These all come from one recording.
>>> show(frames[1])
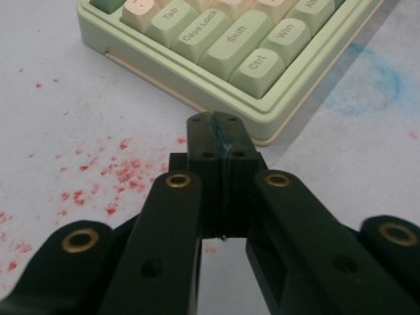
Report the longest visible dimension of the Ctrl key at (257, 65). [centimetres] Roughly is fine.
2 centimeters or so.

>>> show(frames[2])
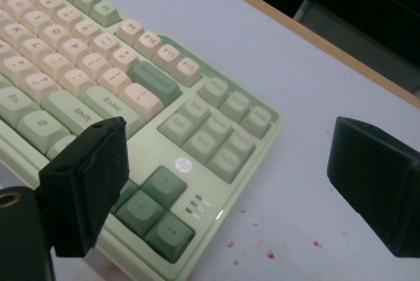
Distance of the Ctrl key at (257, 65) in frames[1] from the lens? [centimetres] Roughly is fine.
Roughly 13 centimeters from the viewpoint.

